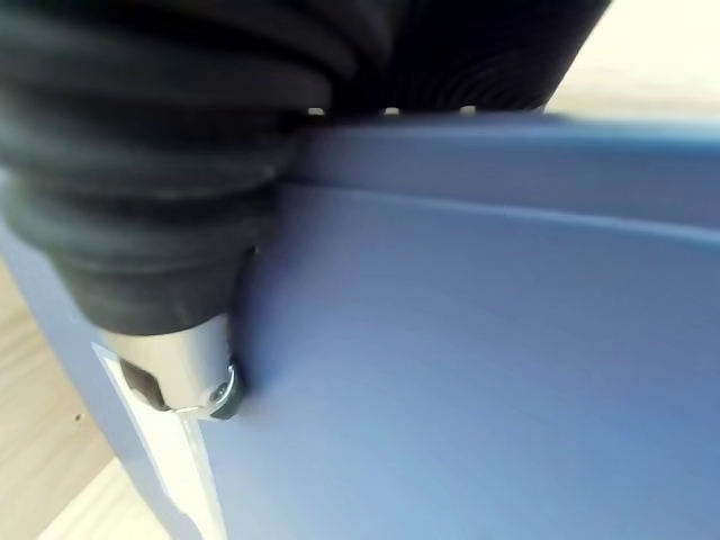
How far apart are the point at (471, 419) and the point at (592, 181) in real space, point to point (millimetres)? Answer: 52 millimetres.
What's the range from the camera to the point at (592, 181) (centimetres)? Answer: 4.5 centimetres.
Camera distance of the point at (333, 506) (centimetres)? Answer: 12.6 centimetres.
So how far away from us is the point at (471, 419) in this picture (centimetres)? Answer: 7.6 centimetres.
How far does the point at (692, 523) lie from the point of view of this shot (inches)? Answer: 2.4 inches.
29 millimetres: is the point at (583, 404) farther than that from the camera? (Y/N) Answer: Y.
